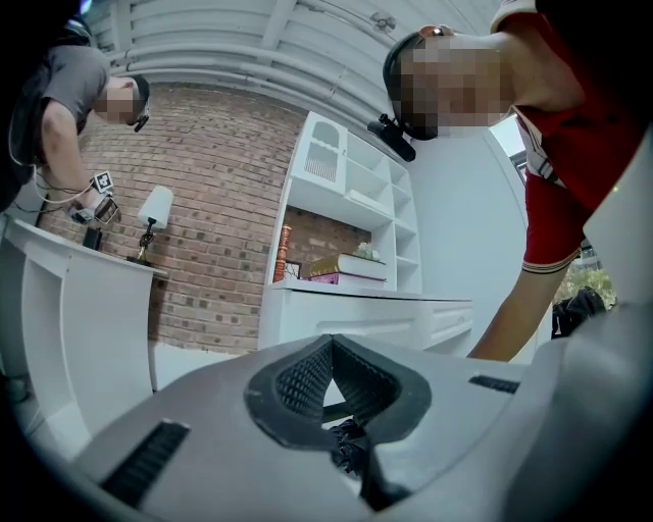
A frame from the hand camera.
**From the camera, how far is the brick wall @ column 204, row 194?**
73.8 centimeters.

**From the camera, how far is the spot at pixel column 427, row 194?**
131.9 centimeters.

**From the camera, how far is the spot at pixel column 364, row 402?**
6.6 centimeters.

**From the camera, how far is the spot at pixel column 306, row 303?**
24.9 centimeters.

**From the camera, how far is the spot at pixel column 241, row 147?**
87.5 centimeters.

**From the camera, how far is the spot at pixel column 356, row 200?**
84.2 centimeters.

